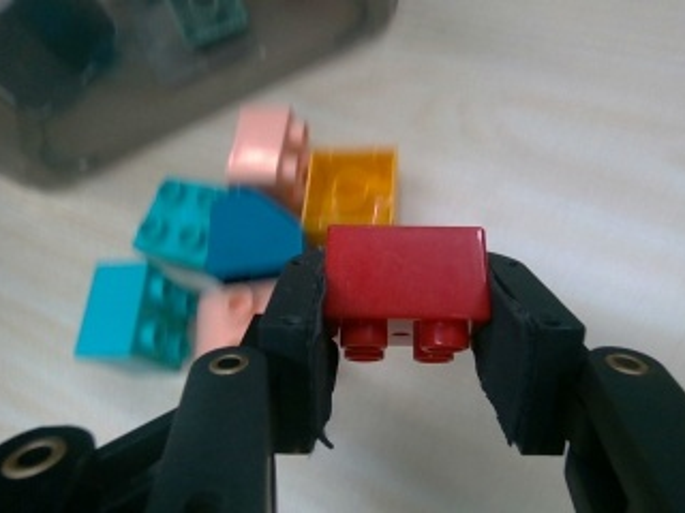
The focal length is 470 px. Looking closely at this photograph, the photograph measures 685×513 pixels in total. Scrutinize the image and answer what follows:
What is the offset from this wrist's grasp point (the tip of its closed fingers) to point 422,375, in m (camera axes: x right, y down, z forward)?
(0.014, 0.033, 0.043)

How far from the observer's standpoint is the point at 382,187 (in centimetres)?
16.5

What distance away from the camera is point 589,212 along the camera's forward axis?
0.168m

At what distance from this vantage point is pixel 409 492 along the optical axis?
0.462 ft

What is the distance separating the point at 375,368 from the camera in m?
0.158

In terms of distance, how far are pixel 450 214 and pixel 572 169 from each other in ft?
0.166

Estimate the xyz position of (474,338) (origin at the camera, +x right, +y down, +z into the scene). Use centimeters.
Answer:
(2.7, 1.7, 9.3)

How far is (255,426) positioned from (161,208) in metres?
0.139

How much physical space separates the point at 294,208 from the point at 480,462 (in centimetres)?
10.5

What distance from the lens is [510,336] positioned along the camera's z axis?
76mm

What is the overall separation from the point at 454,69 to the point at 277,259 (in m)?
0.126

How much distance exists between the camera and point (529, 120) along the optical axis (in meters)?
0.188

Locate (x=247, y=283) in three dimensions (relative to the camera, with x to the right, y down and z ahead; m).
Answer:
(-0.031, 0.009, 0.154)

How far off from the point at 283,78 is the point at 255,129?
63mm

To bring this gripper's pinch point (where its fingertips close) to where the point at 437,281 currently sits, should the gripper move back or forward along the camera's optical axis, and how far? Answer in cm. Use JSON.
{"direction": "back", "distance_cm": 2.4}

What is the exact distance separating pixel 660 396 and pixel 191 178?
189 mm

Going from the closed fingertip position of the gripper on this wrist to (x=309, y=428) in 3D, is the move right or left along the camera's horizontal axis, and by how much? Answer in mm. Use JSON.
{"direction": "left", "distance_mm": 19}

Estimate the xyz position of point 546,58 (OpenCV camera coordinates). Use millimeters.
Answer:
(90, -87, 200)

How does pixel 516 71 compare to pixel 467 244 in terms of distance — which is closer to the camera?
pixel 467 244

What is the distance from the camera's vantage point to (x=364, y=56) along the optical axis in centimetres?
21.8

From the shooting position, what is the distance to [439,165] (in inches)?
7.35

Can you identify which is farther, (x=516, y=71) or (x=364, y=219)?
(x=516, y=71)

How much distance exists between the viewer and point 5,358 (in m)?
0.185

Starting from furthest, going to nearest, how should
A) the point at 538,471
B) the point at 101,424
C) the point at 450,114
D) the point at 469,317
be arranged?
the point at 450,114
the point at 101,424
the point at 538,471
the point at 469,317

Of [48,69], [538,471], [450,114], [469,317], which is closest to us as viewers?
[469,317]

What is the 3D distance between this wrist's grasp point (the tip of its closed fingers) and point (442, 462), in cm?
6.8

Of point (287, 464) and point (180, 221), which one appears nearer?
point (287, 464)
